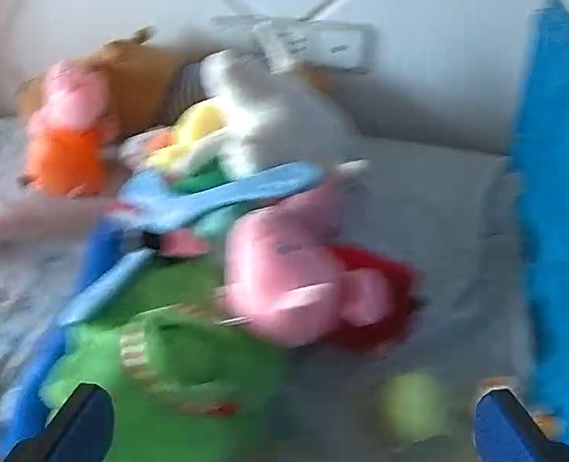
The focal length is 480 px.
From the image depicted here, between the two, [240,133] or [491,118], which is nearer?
[240,133]

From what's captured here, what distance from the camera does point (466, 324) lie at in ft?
1.599

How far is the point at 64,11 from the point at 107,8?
3.57 inches

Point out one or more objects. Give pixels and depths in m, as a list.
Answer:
- green plush [175,393]: 0.315 m
- socket strip [315,42]: 0.721 m
- orange-dressed pig [67,130]: 0.606 m
- small yellow-green toy [415,409]: 0.372 m
- grey-white plush [276,115]: 0.499 m

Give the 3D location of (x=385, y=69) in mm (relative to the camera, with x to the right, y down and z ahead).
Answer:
(165, -267, 742)

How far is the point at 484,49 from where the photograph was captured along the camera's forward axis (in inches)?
26.97

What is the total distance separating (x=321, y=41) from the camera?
72.0 cm

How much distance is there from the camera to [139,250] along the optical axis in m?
0.415

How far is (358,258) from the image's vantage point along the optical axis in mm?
444

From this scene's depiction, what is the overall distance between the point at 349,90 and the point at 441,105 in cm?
16.1

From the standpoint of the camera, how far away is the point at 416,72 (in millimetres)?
735

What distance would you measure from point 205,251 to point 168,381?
140 mm

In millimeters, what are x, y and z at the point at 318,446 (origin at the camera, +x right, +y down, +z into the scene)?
(30, 191, 391)

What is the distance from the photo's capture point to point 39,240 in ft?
1.912

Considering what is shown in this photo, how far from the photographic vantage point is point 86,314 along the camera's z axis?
0.357 m

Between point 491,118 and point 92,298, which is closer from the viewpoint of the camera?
point 92,298

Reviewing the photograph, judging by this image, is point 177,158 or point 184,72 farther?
point 184,72

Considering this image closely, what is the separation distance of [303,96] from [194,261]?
23.7 centimetres
